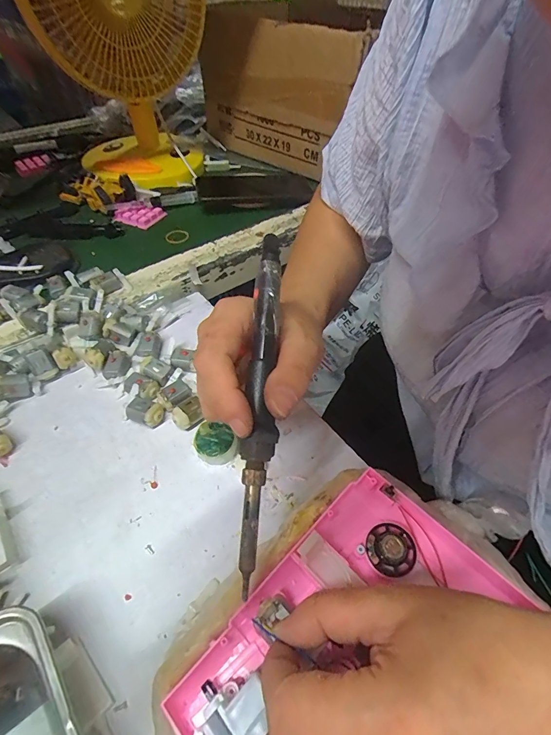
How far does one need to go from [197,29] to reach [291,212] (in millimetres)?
270

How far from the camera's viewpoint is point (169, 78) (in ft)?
1.636

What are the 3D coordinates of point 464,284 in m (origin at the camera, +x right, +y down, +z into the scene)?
(0.106, -0.046, 0.205)

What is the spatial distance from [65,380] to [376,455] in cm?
30.3

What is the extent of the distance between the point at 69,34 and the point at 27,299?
322 mm

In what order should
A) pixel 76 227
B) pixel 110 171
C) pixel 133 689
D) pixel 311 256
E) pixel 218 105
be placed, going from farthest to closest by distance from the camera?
pixel 218 105 > pixel 110 171 > pixel 76 227 > pixel 311 256 > pixel 133 689

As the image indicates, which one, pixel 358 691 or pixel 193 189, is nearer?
pixel 358 691

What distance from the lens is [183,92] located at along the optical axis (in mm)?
722

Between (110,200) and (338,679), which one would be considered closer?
(338,679)

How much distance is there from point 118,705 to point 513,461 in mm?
266

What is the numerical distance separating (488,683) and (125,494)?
237 mm

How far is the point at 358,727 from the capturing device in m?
0.115

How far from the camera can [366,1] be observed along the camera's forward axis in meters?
0.956

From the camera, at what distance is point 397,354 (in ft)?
0.902

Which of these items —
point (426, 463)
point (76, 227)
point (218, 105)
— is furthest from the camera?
point (218, 105)

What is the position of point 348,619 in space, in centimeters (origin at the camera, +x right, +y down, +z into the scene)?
(3.2, 10.9, 15.9)

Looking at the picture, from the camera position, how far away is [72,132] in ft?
2.356

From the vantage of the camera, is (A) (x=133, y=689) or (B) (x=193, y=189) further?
(B) (x=193, y=189)

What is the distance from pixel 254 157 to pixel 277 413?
0.612 m

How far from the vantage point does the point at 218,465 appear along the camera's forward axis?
28.7cm

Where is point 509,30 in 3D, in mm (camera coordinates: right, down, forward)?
(104, -150, 163)

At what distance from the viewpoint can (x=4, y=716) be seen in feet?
0.637

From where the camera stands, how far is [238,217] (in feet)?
1.741
